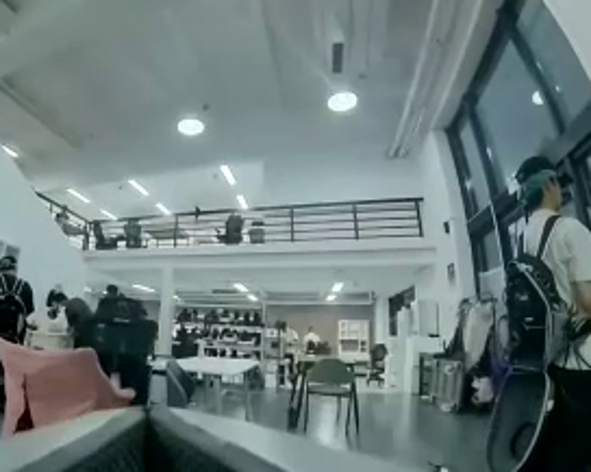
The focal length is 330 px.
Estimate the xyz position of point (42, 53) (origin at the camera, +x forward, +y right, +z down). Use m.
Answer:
(1.177, -1.158, -0.968)

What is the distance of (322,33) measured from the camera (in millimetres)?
4599

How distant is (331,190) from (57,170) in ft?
21.672

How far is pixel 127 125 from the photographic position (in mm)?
6387

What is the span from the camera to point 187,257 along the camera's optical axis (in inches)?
248.36

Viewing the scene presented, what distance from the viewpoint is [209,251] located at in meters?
6.389

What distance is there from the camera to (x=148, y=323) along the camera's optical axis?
6.067ft

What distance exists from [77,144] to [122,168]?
144.7 centimetres

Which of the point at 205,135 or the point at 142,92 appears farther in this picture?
the point at 205,135

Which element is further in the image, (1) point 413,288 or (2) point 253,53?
(1) point 413,288

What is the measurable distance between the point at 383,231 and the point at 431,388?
2943 mm

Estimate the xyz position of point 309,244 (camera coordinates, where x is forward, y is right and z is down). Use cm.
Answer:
(639.2, 26.6, 16.0)

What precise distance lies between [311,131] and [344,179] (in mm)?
1199

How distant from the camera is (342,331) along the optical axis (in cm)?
739.6

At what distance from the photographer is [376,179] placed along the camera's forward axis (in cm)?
696.7

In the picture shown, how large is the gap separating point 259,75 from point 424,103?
2.833 metres

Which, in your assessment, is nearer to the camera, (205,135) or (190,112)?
(190,112)

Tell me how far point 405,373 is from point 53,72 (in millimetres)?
8398

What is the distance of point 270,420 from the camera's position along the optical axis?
3.457 metres

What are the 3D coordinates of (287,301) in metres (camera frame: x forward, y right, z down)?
(7.513, -0.131, 1.449)

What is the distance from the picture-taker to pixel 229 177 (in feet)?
23.860
